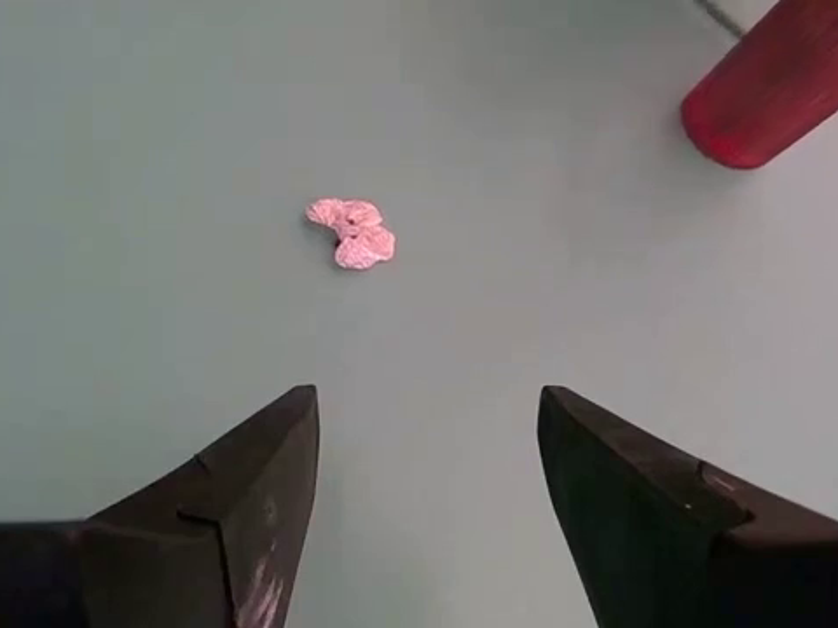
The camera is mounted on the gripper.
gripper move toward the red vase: 158 mm right, 77 mm up, 140 mm forward
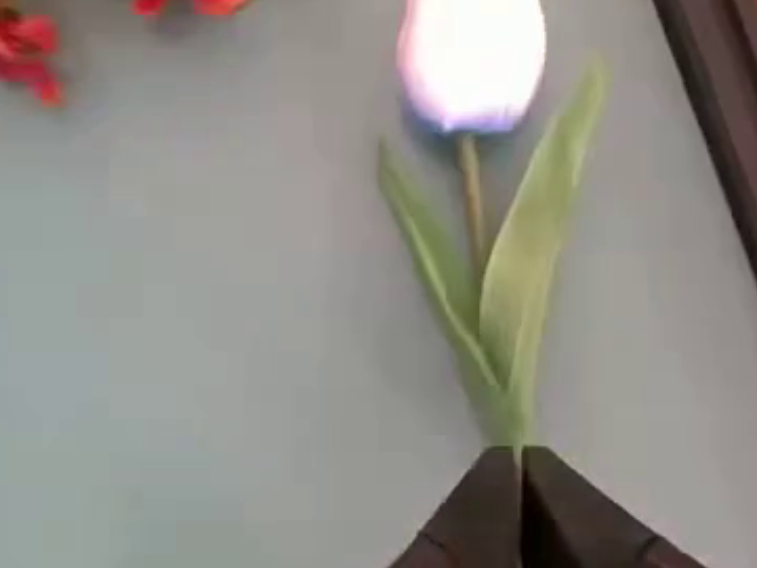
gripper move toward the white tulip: 7 mm left, 72 mm up, 78 mm forward
